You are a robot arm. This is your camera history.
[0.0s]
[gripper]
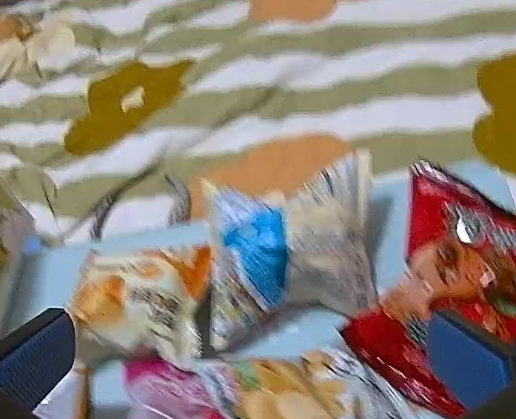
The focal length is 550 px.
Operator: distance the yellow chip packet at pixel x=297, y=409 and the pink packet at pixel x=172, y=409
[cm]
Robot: 8.7 cm
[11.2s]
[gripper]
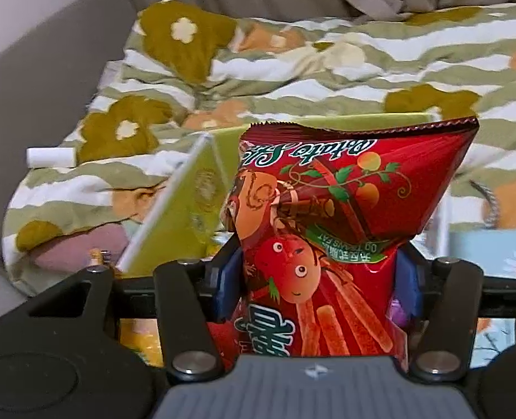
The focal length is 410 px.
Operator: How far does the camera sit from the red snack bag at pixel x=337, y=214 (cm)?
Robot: 12.1 cm
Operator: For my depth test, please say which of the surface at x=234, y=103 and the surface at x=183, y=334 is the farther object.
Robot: The surface at x=234, y=103
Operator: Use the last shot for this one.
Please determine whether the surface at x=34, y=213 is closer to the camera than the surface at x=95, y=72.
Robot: Yes
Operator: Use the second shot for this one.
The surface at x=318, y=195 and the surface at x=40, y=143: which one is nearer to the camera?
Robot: The surface at x=318, y=195
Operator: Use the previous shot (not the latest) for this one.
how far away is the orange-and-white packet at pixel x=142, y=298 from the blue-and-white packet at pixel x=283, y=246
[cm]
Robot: 9.8 cm
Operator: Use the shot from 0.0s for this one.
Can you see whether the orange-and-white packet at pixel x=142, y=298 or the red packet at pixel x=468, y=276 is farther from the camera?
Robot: The orange-and-white packet
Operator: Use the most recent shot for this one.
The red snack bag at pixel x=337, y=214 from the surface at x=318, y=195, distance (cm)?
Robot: 0.8 cm
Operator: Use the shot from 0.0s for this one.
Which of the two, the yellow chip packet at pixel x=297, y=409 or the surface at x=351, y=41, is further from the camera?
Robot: The surface at x=351, y=41
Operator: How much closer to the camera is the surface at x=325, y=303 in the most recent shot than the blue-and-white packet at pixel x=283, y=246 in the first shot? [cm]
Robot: 21.4 cm
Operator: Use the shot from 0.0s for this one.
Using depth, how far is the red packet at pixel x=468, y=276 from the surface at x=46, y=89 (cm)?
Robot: 97.4 cm
